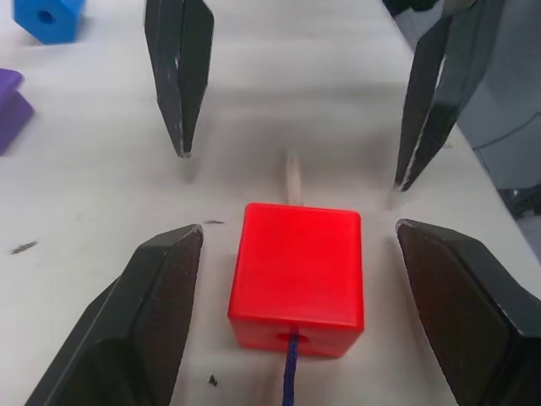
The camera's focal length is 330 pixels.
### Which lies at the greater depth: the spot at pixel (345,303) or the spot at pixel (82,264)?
The spot at pixel (82,264).

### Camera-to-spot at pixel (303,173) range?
About 12.4 centimetres.

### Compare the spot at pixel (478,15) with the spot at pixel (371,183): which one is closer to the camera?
The spot at pixel (478,15).

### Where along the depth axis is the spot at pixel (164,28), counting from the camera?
About 10.0 centimetres.

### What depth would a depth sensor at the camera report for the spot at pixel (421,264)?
About 8.8 centimetres.

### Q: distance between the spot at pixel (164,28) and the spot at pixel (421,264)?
About 10.0 centimetres.

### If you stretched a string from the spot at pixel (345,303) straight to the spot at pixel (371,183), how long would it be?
About 6.1 centimetres.

